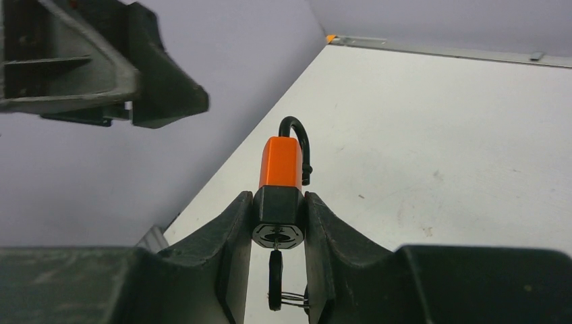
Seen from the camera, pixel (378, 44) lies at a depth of 75.4 cm.
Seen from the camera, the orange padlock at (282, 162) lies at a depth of 12.8 cm.
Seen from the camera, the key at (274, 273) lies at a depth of 12.2 cm.
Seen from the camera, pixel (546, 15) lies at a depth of 46.5 cm.
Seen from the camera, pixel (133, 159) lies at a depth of 69.1 cm.
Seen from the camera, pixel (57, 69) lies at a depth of 16.1 cm.
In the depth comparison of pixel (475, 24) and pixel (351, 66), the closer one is pixel (475, 24).
